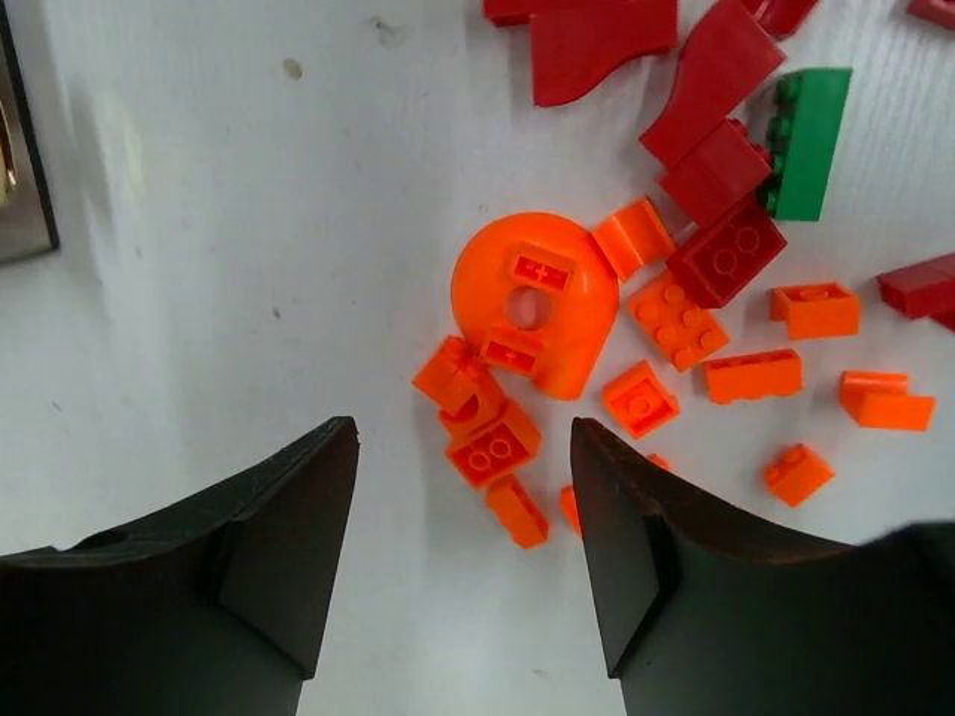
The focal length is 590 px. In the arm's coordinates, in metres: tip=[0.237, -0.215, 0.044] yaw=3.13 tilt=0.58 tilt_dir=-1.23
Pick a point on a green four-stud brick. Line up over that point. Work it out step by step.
Green four-stud brick: pixel (811, 96)
Spot straight below the gripper: (474, 402)
Gap right in the picture ~ 0.074 m
Gap up in the picture ~ 0.078 m
Picture right, in the arm's axes = (cos(yaw), sin(yaw)) = (cos(3.13), sin(3.13)) = (-1.000, 0.012)
Picture up, in the arm's axes = (-sin(yaw), cos(yaw)) = (-0.012, -1.000)
Move = gap right * picture right + gap up * picture up = 0.074 * (-1.000, 0.012) + 0.078 * (-0.012, -1.000) = (-0.075, -0.077) m
Goal = tip + move = (0.237, -0.215) + (-0.075, -0.077) = (0.162, -0.292) m
Length of the move = sqrt((-0.075)**2 + (-0.077)**2) = 0.107 m
Lined up already (within 0.02 m)? 0.107 >= 0.02, so no
